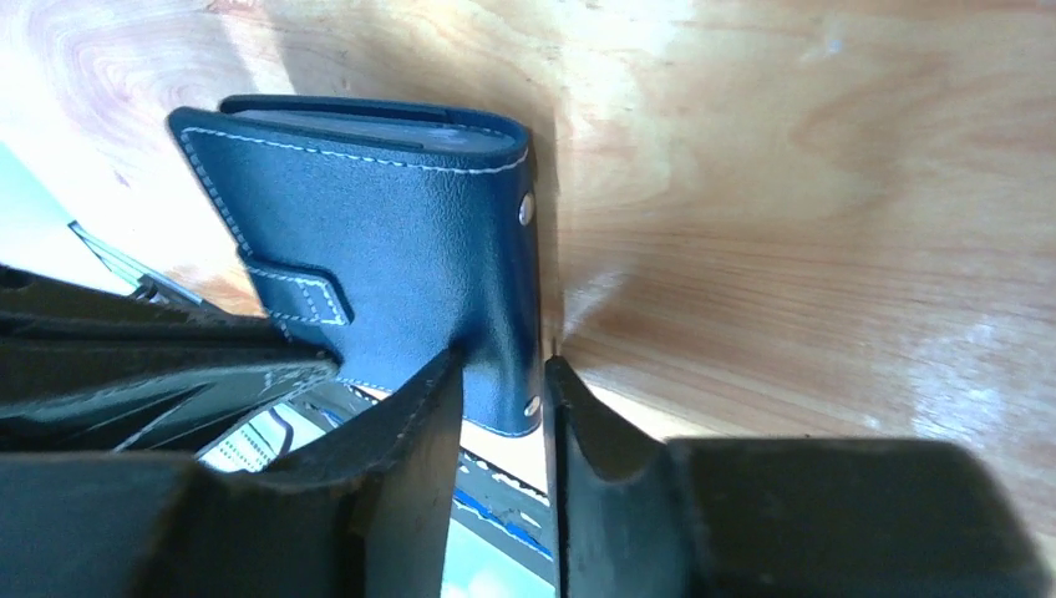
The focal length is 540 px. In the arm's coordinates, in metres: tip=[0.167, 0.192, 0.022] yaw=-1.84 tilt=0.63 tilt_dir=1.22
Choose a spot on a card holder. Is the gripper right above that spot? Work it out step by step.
Card holder: at (367, 192)
Spot straight below the gripper: (501, 360)
Gap right in the picture ≈ -0.020 m
Gap up in the picture ≈ 0.057 m
Picture right, in the arm's axes = (cos(yaw), sin(yaw)) = (cos(-1.84), sin(-1.84)) = (-0.266, -0.964)
Picture up, in the arm's axes = (-sin(yaw), cos(yaw)) = (0.964, -0.266)
Move = gap right × picture right + gap up × picture up = -0.020 × (-0.266, -0.964) + 0.057 × (0.964, -0.266) = (0.060, 0.004) m
Target = tip + move = (0.167, 0.192) + (0.060, 0.004) = (0.227, 0.196) m
Distance to move = √(0.060² + 0.004²) = 0.060 m
Lined up (within 0.02 m)? 0.060 ≥ 0.02, so no
